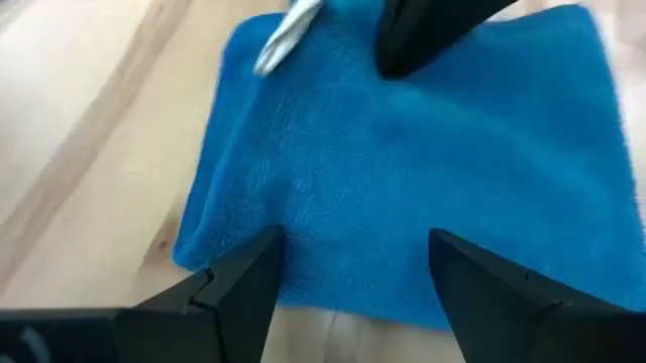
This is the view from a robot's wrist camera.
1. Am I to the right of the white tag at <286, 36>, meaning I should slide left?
yep
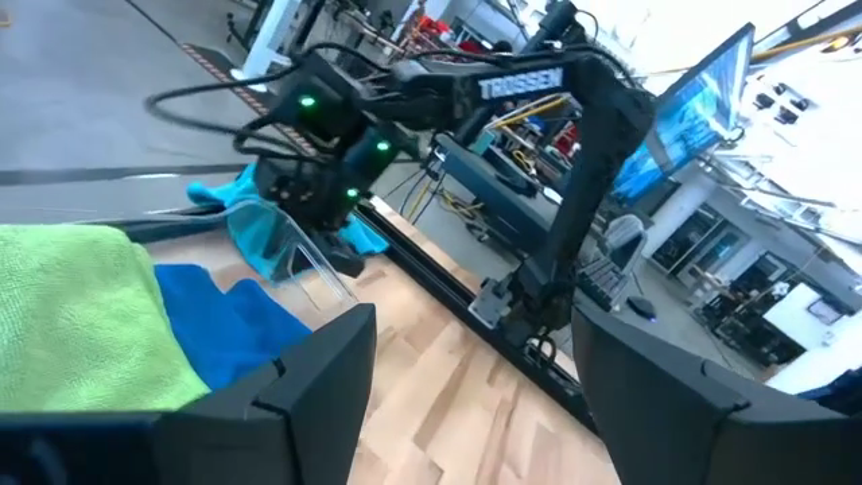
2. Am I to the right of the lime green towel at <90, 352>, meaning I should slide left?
yep
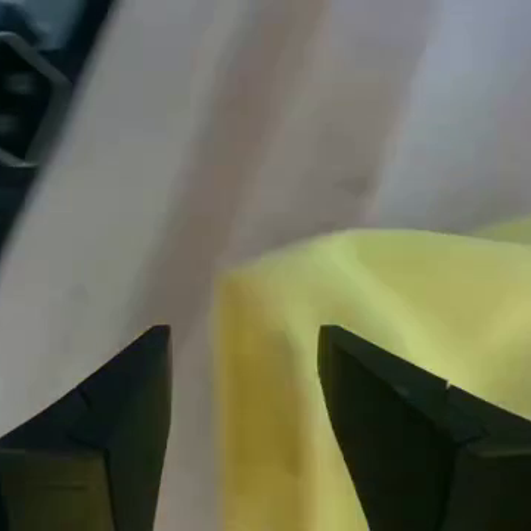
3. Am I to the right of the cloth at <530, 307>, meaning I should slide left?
nope
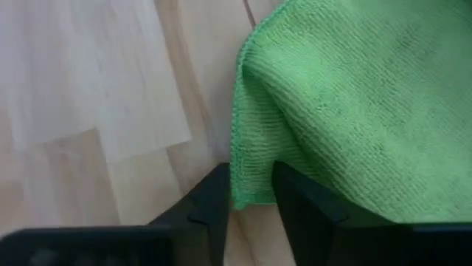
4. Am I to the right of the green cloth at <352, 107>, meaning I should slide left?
nope
